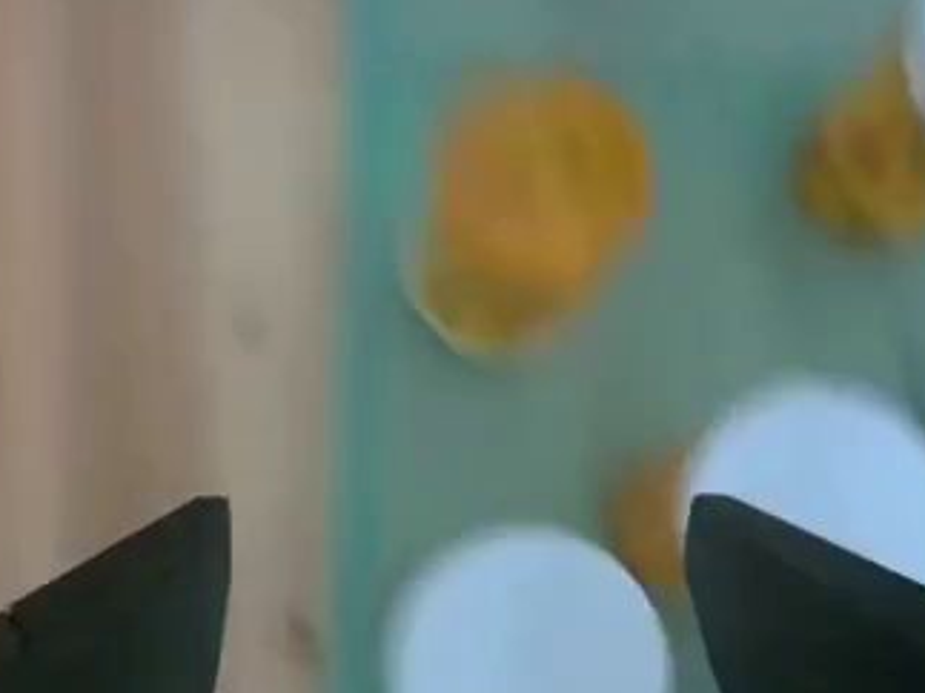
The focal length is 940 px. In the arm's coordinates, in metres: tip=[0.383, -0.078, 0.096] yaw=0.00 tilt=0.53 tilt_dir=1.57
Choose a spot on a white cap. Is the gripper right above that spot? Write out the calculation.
White cap: pixel (525, 657)
Spot straight below the gripper: (414, 531)
Gap right in the image ≈ 0.014 m
Gap up in the image ≈ -0.019 m
Image right, in the arm's axes = (cos(yaw), sin(yaw)) = (cos(0.00), sin(0.00)) = (1.000, 0.000)
Image up, in the arm's axes = (-sin(yaw), cos(yaw)) = (0.000, 1.000)
Move = gap right * image right + gap up * image up = 0.014 * (1.000, 0.000) + (-0.019) * (0.000, 1.000) = (0.014, -0.019) m
Goal = tip + move = (0.383, -0.078) + (0.014, -0.019) = (0.397, -0.097) m
Length of the move = sqrt(0.014^2 + (-0.019)^2) = 0.024 m
Lined up (within 0.02 m)? 0.024 >= 0.02, so no
